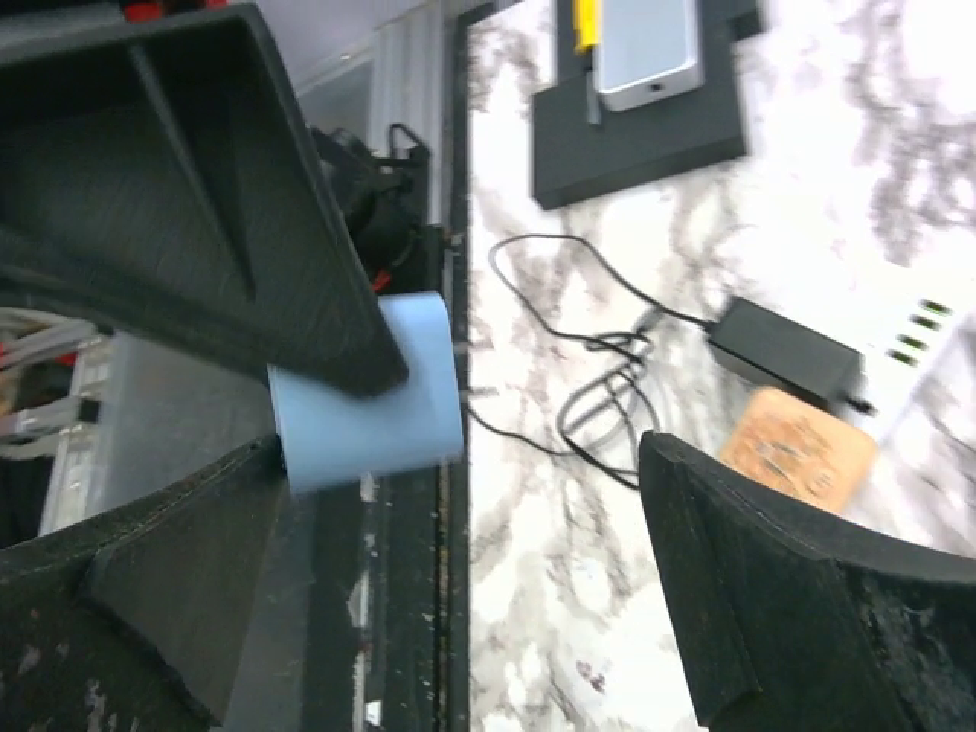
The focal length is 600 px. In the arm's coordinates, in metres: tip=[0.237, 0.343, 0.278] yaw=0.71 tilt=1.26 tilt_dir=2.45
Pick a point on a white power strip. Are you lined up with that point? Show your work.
White power strip: at (923, 308)
Where the gripper would land, going straight down: (469, 448)
Offset right in the picture ≈ 0.141 m
Offset up in the picture ≈ 0.101 m
Picture right, in the arm's axes = (cos(yaw), sin(yaw)) = (cos(0.71), sin(0.71)) = (0.758, 0.652)
Picture up, in the arm's axes = (-sin(yaw), cos(yaw)) = (-0.652, 0.758)
Move = offset right · picture right + offset up · picture up = 0.141 · (0.758, 0.652) + 0.101 · (-0.652, 0.758) = (0.041, 0.168) m
New position = tip + move = (0.237, 0.343) + (0.041, 0.168) = (0.278, 0.511) m
Length of the move = √(0.041² + 0.168²) = 0.173 m
Lined up (within 0.02 m)? 0.173 ≥ 0.02, so no
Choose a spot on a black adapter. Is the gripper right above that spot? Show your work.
Black adapter: at (757, 343)
Where the gripper would land, going straight down: (469, 448)
Offset right in the picture ≈ 0.060 m
Offset up in the picture ≈ 0.083 m
Picture right, in the arm's axes = (cos(yaw), sin(yaw)) = (cos(0.71), sin(0.71)) = (0.758, 0.652)
Picture up, in the arm's axes = (-sin(yaw), cos(yaw)) = (-0.652, 0.758)
Move = offset right · picture right + offset up · picture up = 0.060 · (0.758, 0.652) + 0.083 · (-0.652, 0.758) = (-0.009, 0.102) m
New position = tip + move = (0.237, 0.343) + (-0.009, 0.102) = (0.228, 0.445) m
Length of the move = √((-0.009)² + 0.102²) = 0.102 m
Lined up (within 0.02 m)? 0.102 ≥ 0.02, so no
